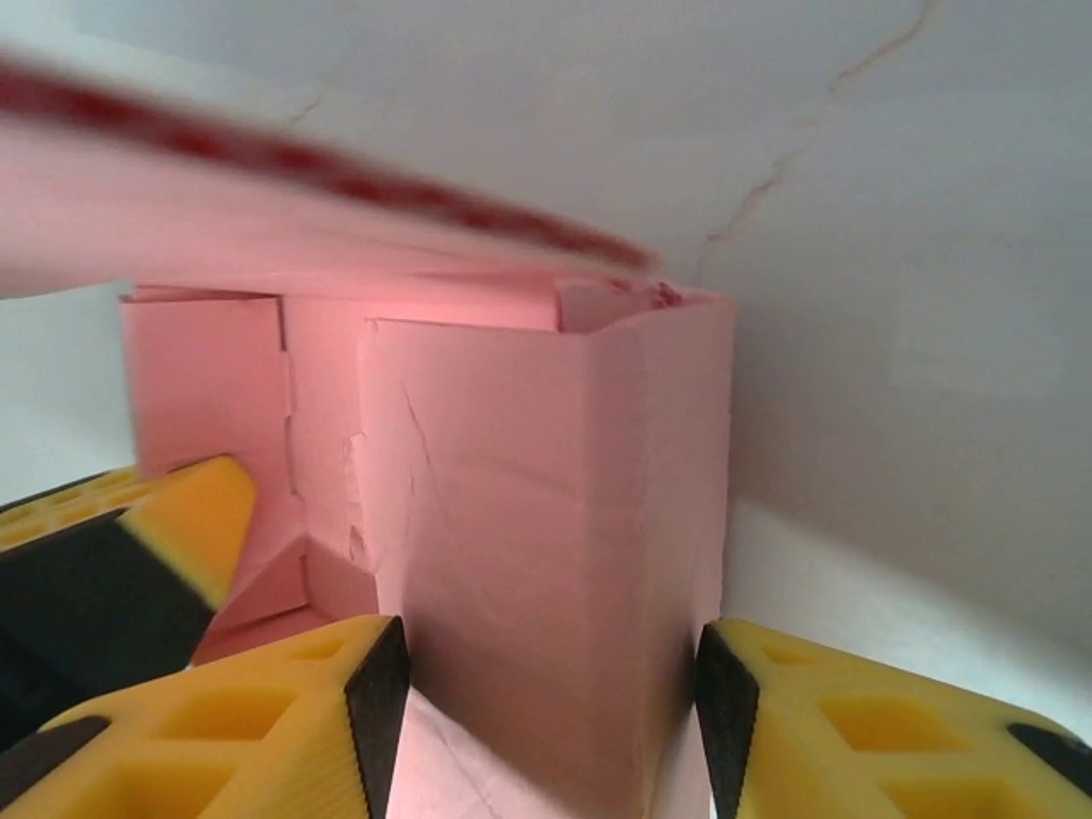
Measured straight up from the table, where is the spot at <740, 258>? 0.000 meters.
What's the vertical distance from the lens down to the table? 0.106 meters.
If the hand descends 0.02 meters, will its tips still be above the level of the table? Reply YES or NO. YES.
